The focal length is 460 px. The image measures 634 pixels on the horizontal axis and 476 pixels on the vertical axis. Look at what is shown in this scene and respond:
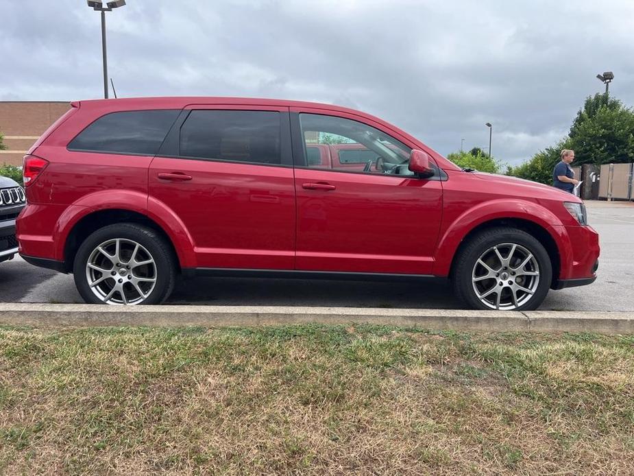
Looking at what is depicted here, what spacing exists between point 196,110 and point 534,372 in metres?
3.17

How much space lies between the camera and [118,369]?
2529 mm

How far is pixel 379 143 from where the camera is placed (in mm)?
3842

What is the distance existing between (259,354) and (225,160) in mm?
1708

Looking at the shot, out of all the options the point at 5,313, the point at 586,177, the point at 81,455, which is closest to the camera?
the point at 81,455

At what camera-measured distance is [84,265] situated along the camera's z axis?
3.66 meters

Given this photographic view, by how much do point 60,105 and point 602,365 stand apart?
202 ft

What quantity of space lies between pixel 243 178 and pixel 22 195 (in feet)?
9.77

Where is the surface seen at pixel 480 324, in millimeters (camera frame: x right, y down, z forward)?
(1171, 615, 3260)

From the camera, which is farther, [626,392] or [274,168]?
[274,168]

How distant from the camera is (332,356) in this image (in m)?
2.72

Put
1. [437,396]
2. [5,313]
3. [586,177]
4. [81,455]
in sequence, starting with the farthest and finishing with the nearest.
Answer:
[586,177], [5,313], [437,396], [81,455]

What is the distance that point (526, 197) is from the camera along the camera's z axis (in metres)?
3.71

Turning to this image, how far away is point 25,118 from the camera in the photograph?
53.1 metres

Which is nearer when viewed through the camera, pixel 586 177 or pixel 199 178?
pixel 199 178

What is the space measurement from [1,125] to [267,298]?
6195 cm

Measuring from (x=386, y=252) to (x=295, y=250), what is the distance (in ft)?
2.45

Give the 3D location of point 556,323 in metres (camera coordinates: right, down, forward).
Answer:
(1.72, 0.61, 3.27)

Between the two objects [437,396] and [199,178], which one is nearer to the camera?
[437,396]

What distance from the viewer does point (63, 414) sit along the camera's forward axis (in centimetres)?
217

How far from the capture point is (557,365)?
8.70 ft

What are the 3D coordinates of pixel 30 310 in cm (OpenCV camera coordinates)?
(-206, 52, 328)

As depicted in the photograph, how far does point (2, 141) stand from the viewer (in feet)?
147
